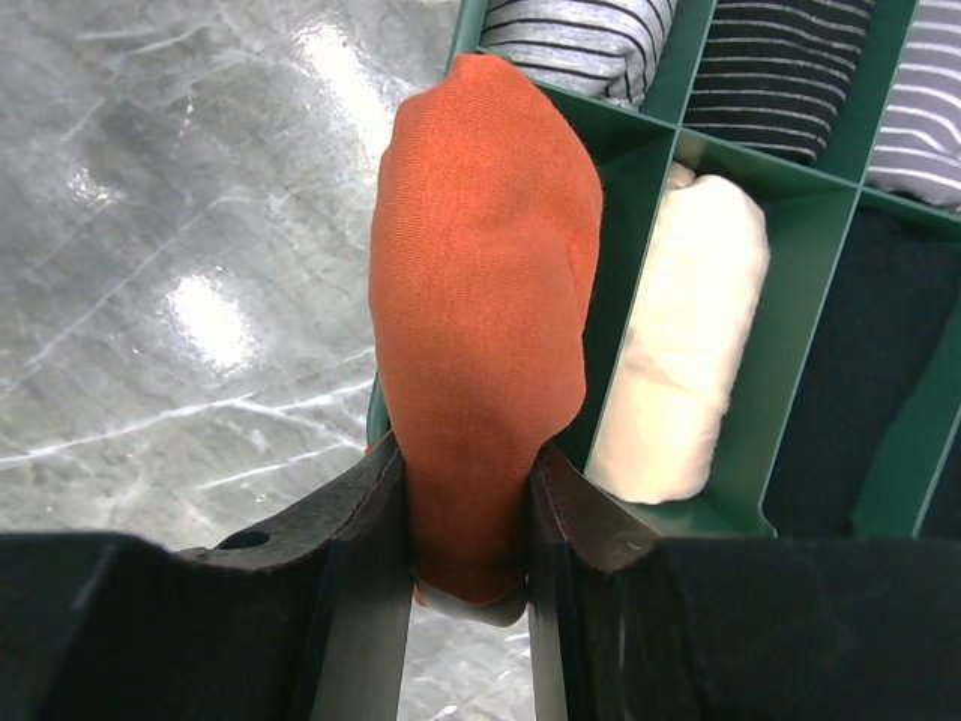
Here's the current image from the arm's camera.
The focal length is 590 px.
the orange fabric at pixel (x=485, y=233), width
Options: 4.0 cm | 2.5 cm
4.0 cm

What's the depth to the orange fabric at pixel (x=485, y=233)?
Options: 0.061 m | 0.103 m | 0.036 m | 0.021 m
0.103 m

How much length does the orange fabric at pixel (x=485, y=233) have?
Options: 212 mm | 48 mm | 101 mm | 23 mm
101 mm

